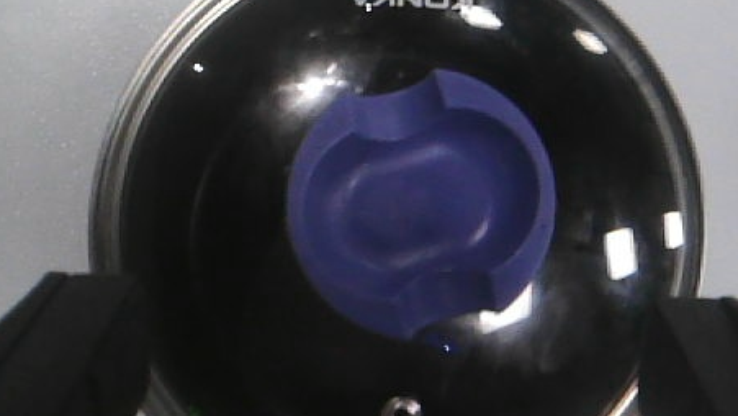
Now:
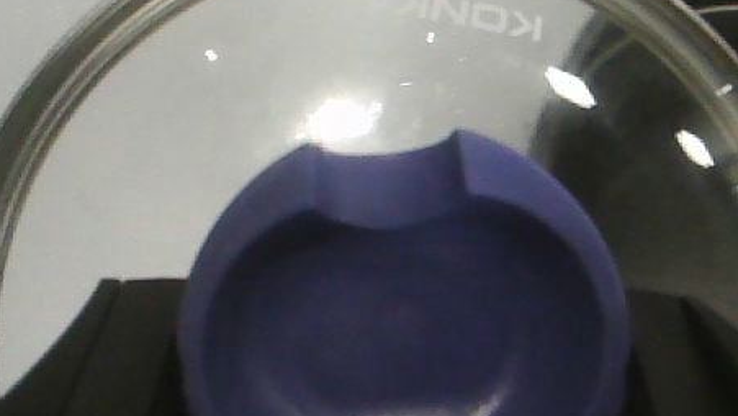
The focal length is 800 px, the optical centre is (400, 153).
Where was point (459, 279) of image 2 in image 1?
moved
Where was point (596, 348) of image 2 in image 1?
on the gripper
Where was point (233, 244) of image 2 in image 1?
moved
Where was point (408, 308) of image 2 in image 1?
moved
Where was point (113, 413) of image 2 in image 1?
on the gripper
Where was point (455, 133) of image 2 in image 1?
moved
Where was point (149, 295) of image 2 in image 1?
on the gripper
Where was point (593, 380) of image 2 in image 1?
on the gripper
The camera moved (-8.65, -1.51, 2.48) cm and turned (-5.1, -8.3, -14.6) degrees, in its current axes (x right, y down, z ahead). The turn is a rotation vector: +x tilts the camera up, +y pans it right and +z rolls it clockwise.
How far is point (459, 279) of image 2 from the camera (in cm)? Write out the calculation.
Match in image 1: it moved, so can't triangulate
Depth ~ 9.3 cm
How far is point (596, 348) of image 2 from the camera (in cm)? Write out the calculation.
Match in image 1: it moves with the camera, so can't triangulate
Depth ~ 8.9 cm
